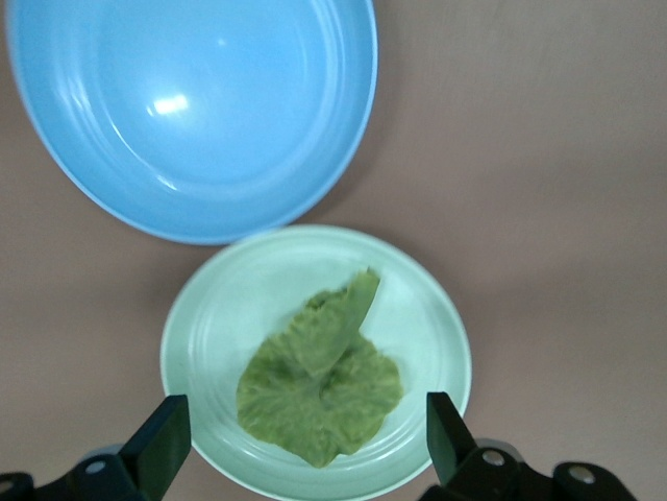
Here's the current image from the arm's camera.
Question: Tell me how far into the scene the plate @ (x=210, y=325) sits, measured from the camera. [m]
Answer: 0.274 meters.

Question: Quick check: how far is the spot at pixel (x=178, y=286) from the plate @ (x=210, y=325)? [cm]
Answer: 4.2 centimeters.

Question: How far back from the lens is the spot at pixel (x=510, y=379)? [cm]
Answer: 29.5 centimeters.

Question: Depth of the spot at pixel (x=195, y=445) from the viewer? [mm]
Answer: 274 millimeters.

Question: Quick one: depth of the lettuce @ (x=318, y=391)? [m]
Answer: 0.272 meters.

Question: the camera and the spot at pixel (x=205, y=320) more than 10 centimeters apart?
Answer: Yes.

